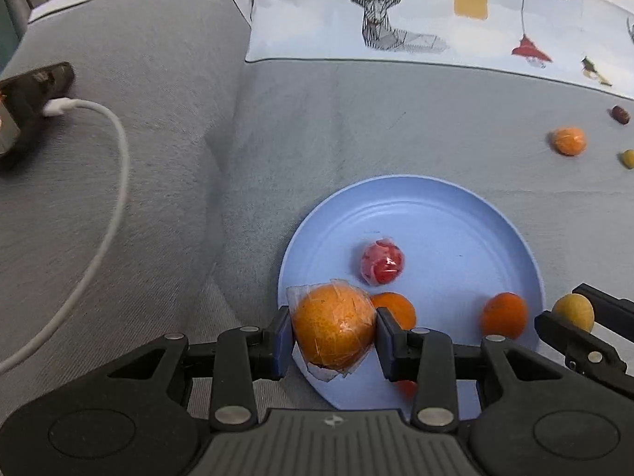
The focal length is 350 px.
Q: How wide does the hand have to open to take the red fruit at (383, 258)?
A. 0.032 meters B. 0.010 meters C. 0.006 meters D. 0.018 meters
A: A
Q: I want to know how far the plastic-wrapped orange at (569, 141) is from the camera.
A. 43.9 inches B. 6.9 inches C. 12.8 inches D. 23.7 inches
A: C
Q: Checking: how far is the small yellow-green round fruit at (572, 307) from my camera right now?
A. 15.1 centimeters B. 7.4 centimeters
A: A
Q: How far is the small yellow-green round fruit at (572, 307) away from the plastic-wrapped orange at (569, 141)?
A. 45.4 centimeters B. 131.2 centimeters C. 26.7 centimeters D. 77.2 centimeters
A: C
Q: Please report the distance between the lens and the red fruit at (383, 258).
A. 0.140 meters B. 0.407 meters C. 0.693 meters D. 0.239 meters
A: D
